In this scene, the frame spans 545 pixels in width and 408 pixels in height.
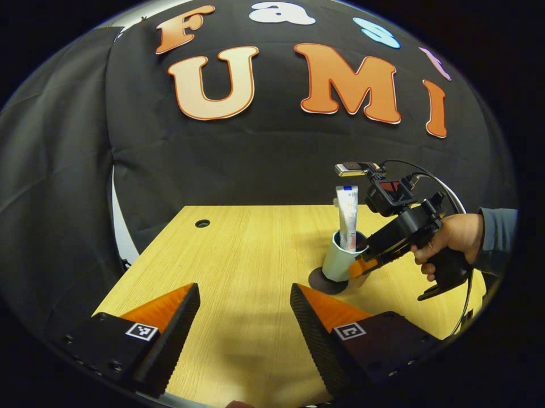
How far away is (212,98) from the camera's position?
0.48 metres

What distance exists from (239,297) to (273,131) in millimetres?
567

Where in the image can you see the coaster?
(322,281)

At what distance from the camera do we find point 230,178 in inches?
26.51

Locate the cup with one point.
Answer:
(340, 262)

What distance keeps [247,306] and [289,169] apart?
0.52m

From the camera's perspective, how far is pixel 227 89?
1.536 ft

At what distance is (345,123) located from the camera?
1.783 feet

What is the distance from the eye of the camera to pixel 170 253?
0.48 meters

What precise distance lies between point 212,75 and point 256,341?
2.687 ft

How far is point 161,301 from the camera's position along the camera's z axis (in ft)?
0.29

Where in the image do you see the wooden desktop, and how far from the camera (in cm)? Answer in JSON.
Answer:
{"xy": [245, 266], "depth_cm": 46.0}

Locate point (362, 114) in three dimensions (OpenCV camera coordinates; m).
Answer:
(0.333, -0.357, 0.514)

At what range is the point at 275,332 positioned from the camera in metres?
0.28

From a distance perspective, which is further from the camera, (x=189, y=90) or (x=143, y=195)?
(x=143, y=195)

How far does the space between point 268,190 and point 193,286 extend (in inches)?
23.99

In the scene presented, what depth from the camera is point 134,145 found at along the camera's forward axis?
550 millimetres

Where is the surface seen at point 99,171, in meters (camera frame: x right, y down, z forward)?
(-0.708, -0.162, 0.484)

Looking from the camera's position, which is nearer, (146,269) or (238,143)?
(146,269)

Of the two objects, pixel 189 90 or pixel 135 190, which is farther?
pixel 135 190
